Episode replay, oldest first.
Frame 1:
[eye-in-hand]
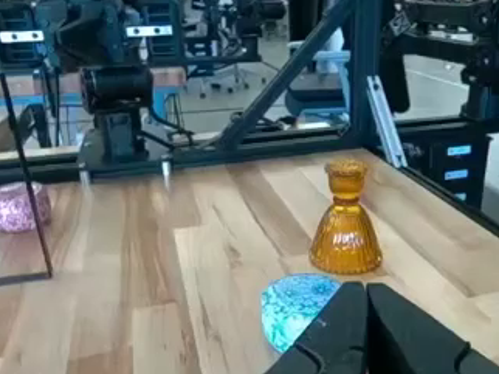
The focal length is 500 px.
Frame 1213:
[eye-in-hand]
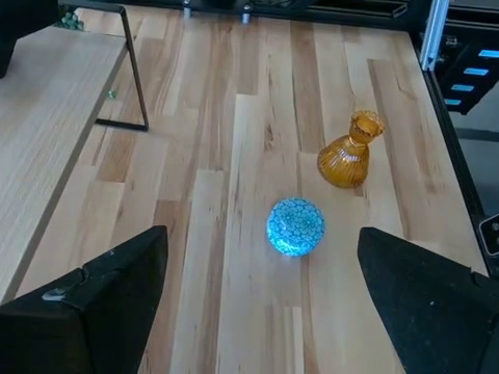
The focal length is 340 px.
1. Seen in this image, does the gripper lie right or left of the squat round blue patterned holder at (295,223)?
left
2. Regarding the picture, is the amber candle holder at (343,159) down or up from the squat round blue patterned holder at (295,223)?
up
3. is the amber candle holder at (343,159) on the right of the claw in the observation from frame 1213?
yep
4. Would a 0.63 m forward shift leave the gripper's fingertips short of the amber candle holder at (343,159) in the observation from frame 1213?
nope
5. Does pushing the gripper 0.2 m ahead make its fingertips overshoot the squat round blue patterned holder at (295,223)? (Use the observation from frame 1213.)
nope
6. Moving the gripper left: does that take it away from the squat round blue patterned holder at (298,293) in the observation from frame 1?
nope
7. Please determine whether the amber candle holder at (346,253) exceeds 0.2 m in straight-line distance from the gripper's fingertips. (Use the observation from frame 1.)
yep
